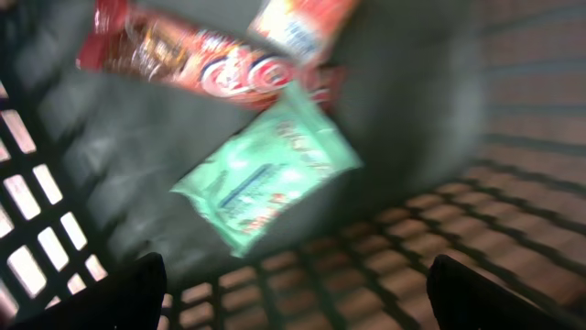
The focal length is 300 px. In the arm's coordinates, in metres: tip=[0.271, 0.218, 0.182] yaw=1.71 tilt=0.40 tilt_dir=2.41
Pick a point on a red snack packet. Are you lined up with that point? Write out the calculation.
Red snack packet: at (183, 55)
Spot straight below the gripper: (237, 175)
Offset right in the picture ≈ -0.034 m
Offset up in the picture ≈ 0.084 m
Picture right, in the arm's axes = (cos(yaw), sin(yaw)) = (cos(1.71), sin(1.71)) = (-0.139, 0.990)
Picture up, in the arm's axes = (-sin(yaw), cos(yaw)) = (-0.990, -0.139)
Move = offset right × picture right + offset up × picture up = -0.034 × (-0.139, 0.990) + 0.084 × (-0.990, -0.139) = (-0.078, -0.045) m
Target = tip + move = (0.271, 0.218) + (-0.078, -0.045) = (0.193, 0.173) m
Distance to move = √((-0.078)² + (-0.045)²) = 0.090 m
Lined up (within 0.02 m)? 0.090 ≥ 0.02, so no
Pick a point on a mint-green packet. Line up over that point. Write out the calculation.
Mint-green packet: at (265, 170)
Spot straight below the gripper: (237, 175)
Offset right in the picture ≈ 0.021 m
Offset up in the picture ≈ 0.003 m
Picture right, in the arm's axes = (cos(yaw), sin(yaw)) = (cos(1.71), sin(1.71)) = (-0.139, 0.990)
Picture up, in the arm's axes = (-sin(yaw), cos(yaw)) = (-0.990, -0.139)
Move = offset right × picture right + offset up × picture up = 0.021 × (-0.139, 0.990) + 0.003 × (-0.990, -0.139) = (-0.006, 0.020) m
Target = tip + move = (0.271, 0.218) + (-0.006, 0.020) = (0.265, 0.238) m
Distance to move = √((-0.006)² + 0.020²) = 0.021 m
Lined up before the move (within 0.02 m)? 0.021 ≥ 0.02, so no
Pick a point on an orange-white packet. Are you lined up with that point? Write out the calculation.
Orange-white packet: at (302, 23)
Spot straight below the gripper: (237, 175)
Offset right in the picture ≈ 0.052 m
Offset up in the picture ≈ 0.111 m
Picture right, in the arm's axes = (cos(yaw), sin(yaw)) = (cos(1.71), sin(1.71)) = (-0.139, 0.990)
Picture up, in the arm's axes = (-sin(yaw), cos(yaw)) = (-0.990, -0.139)
Move = offset right × picture right + offset up × picture up = 0.052 × (-0.139, 0.990) + 0.111 × (-0.990, -0.139) = (-0.117, 0.036) m
Target = tip + move = (0.271, 0.218) + (-0.117, 0.036) = (0.154, 0.254) m
Distance to move = √((-0.117)² + 0.036²) = 0.122 m
Lined up (within 0.02 m)? 0.122 ≥ 0.02, so no
